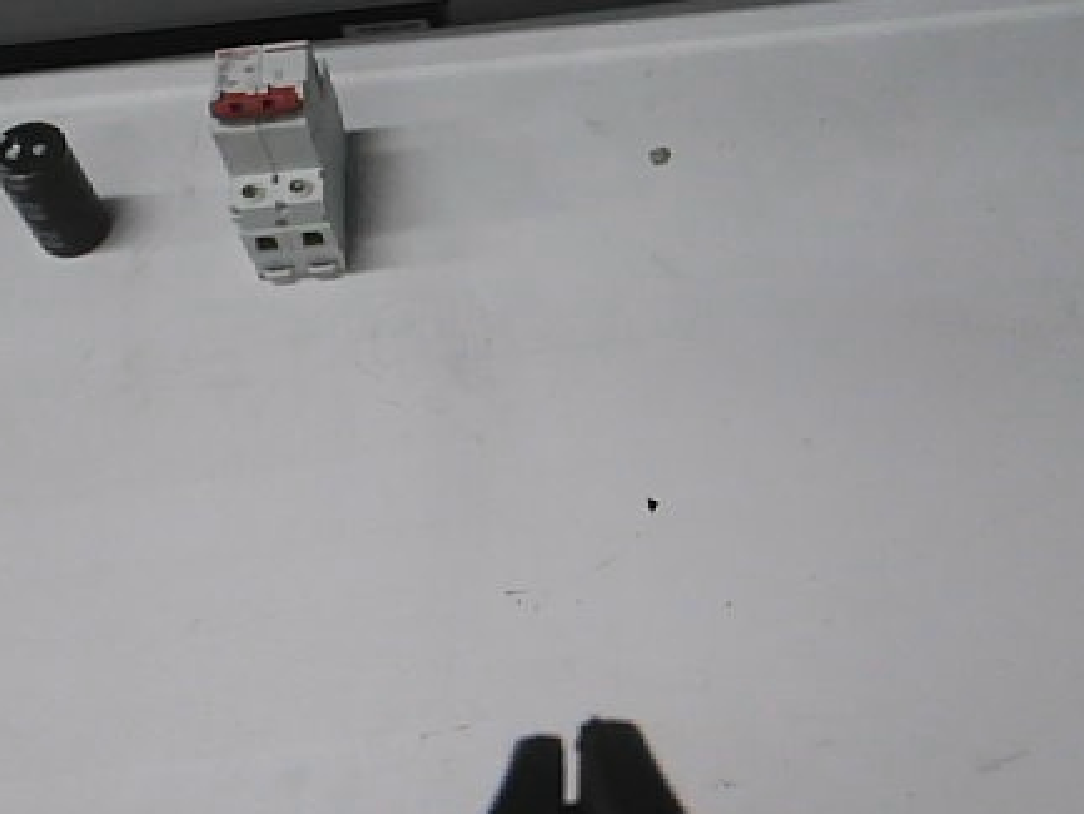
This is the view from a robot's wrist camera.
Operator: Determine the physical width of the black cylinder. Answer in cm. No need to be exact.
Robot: That'd be about 3 cm.
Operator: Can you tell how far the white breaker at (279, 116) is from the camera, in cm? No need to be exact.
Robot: Its depth is about 45 cm.
